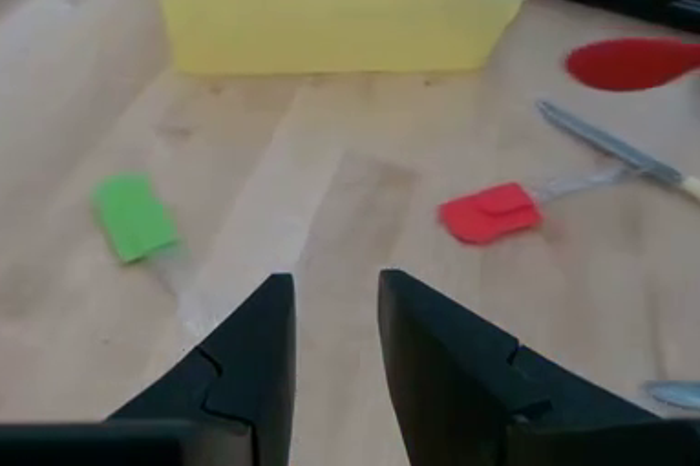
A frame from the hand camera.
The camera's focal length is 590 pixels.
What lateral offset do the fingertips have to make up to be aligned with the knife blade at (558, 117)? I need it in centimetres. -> right 19
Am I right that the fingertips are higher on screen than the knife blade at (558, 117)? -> no
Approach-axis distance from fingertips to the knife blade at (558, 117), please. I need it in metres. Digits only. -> 0.32
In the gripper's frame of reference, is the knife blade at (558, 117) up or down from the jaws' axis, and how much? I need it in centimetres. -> down 4
